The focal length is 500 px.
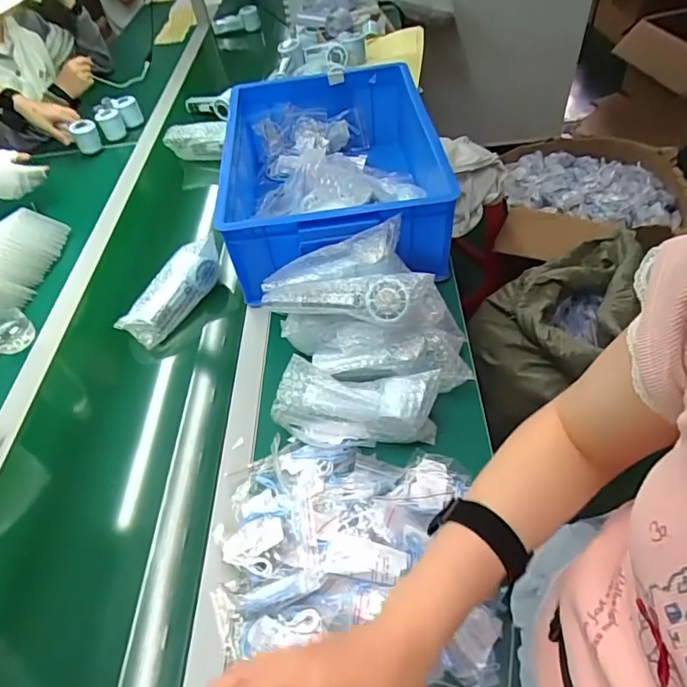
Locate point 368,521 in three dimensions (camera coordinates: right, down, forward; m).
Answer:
(0.025, 0.183, 0.516)

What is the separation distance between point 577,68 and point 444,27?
3.570ft

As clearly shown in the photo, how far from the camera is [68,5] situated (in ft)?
4.26

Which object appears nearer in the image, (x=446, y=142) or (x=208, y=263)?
(x=208, y=263)

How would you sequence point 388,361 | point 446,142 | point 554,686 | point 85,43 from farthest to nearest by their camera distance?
point 85,43
point 446,142
point 388,361
point 554,686

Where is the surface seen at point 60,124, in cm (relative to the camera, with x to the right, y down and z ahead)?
(-65.7, -50.9, 115.6)

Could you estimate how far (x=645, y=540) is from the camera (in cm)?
24.2

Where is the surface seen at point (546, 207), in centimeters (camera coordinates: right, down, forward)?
(58.0, -39.0, 144.3)

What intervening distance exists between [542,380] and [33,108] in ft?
4.15

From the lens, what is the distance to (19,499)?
75.4 centimetres

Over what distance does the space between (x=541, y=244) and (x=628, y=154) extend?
45.8 centimetres

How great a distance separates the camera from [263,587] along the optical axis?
0.52 m

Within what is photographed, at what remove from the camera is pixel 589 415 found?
342 mm

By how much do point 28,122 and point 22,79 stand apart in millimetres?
246

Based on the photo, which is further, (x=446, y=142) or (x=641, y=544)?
(x=446, y=142)

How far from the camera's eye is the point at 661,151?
148.7 centimetres

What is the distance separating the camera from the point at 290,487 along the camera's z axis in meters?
0.57

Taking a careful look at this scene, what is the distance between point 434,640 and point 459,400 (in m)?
0.40

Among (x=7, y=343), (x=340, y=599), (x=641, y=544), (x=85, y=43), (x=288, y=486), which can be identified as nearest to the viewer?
(x=641, y=544)

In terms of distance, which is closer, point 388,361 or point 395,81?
point 388,361

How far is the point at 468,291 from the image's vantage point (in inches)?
66.31

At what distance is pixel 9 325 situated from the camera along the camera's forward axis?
0.79 meters

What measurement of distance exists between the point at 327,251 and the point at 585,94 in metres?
2.14
